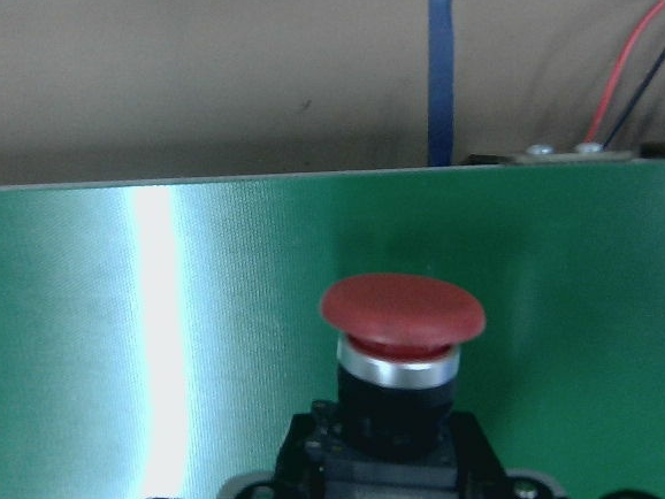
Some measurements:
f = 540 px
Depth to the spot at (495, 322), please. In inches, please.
6.5in
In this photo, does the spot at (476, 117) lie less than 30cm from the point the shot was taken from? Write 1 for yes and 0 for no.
1
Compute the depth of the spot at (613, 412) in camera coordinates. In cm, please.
16.7cm
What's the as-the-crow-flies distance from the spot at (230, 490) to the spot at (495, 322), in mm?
92mm
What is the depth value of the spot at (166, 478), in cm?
18.6cm
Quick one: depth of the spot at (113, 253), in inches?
6.8in
